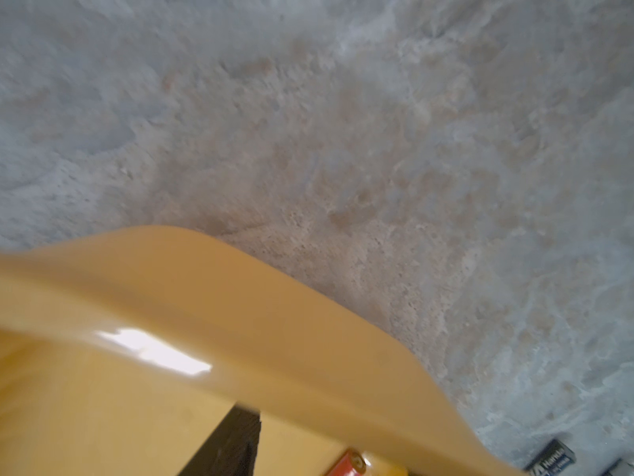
Q: What move in the plane normal to the approach direction makes the tool tip face the black-blue battery at (554, 458) head-on? Use meters. Reply in plain English.
A: Lining the jaws up with the black-blue battery at (554, 458) requires a translation of 0.117 m right and 0.065 m down.
Q: Quick check: fingertips to the black-blue battery at (554, 458), along the approach axis, how far? Use meters. Reply in plain English.
A: Depth-wise, along the approach, the black-blue battery at (554, 458) lies in front of the fingers by 0.018 m.
